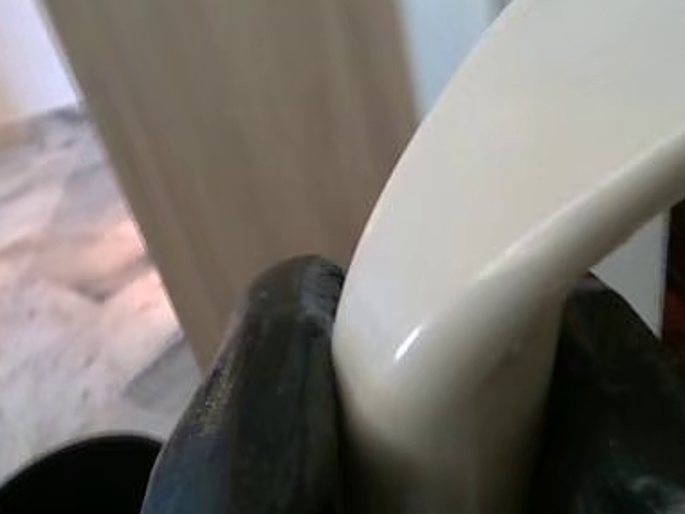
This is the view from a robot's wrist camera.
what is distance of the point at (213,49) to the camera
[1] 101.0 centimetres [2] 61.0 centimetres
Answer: [1] 101.0 centimetres
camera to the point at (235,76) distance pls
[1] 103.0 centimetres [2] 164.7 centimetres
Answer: [1] 103.0 centimetres
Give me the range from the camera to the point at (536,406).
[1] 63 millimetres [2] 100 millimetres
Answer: [1] 63 millimetres
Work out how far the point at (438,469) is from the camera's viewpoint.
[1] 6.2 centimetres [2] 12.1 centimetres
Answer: [1] 6.2 centimetres
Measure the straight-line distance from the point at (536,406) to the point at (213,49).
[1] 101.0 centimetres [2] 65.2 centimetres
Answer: [1] 101.0 centimetres
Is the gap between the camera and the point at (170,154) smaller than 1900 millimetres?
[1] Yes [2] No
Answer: [1] Yes
